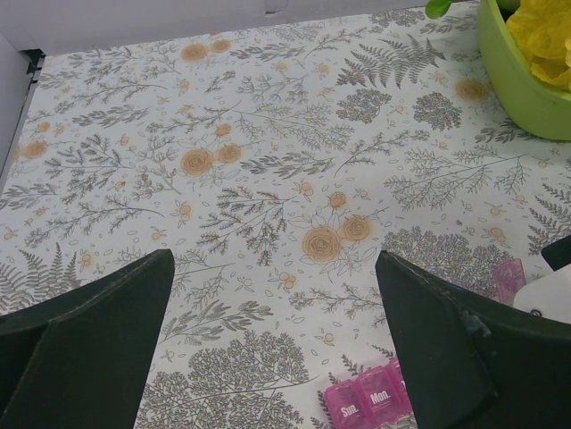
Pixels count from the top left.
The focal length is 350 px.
[INFO] forward reach from the fingertips to the tray located at (513, 80): 0.273 m
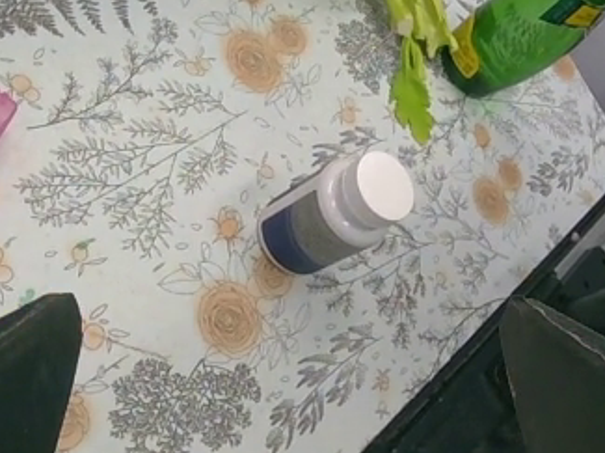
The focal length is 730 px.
[INFO] forward reach from the fingertips to the small white-capped bottle located at (336, 213): 0.166 m
